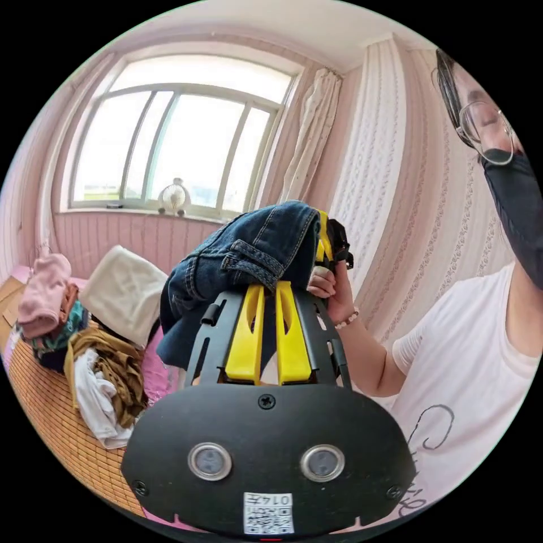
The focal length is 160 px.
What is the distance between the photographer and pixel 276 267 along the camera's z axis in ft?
0.37
